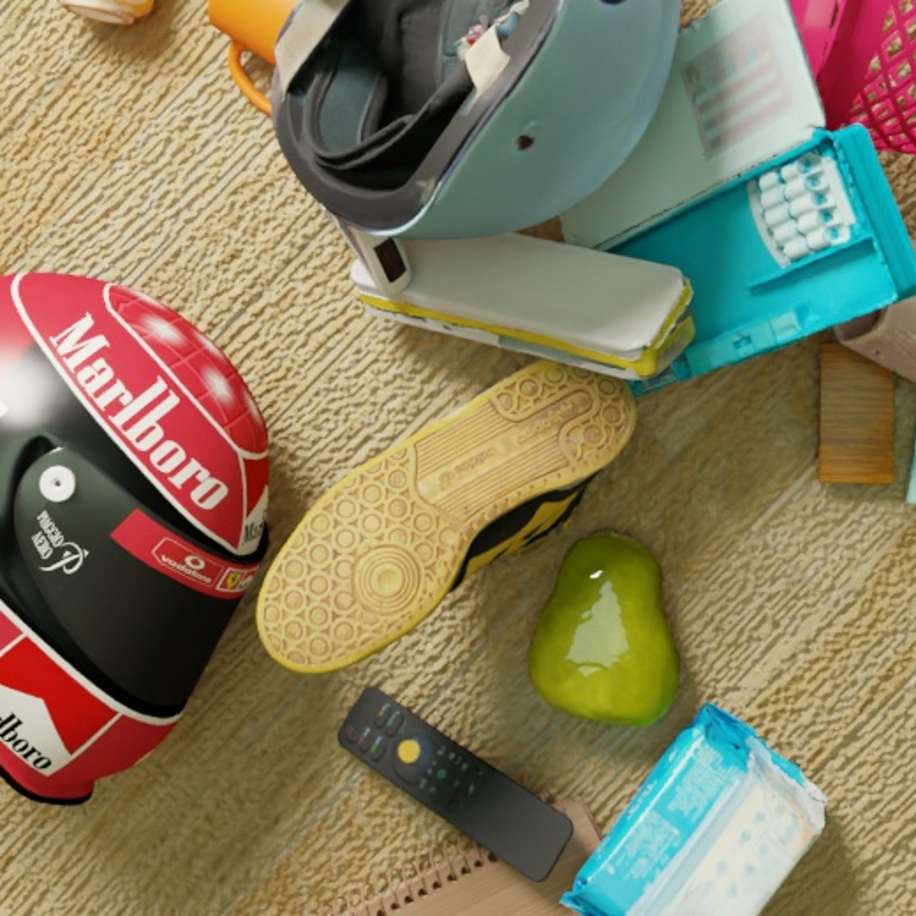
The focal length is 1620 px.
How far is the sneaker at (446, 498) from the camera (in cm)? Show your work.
Edges: (260, 641), (620, 381)
Physical size across the view ≈ 24.8 cm
Apparent size = √((620 − 260)² + (641 − 381)²) = 444 px
Distance = focal length × physical size ÷ apparent size = 1620 × 24.8 ÷ 444 = 90.5 cm
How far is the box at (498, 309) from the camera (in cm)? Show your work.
Edges: (352, 263), (693, 335)
Physical size across the view ≈ 19.5 cm
Apparent size = √((693 − 352)² + (335 − 263)²) = 349 px
Distance = focal length × physical size ÷ apparent size = 1620 × 19.5 ÷ 349 = 90.5 cm
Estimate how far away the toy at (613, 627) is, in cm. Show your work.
Edges: (605, 530), (607, 724)
Physical size across the view ≈ 11.2 cm
Apparent size = √((607 − 605)² + (724 − 530)²) = 194 px
Distance = focal length × physical size ÷ apparent size = 1620 × 11.2 ÷ 194 = 93.5 cm
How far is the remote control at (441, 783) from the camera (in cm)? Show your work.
Edges: (349, 710), (558, 857)
Physical size across the view ≈ 14.9 cm
Apparent size = √((558 − 349)² + (857 − 710)²) = 256 px
Distance = focal length × physical size ÷ apparent size = 1620 × 14.9 ÷ 256 = 94.3 cm
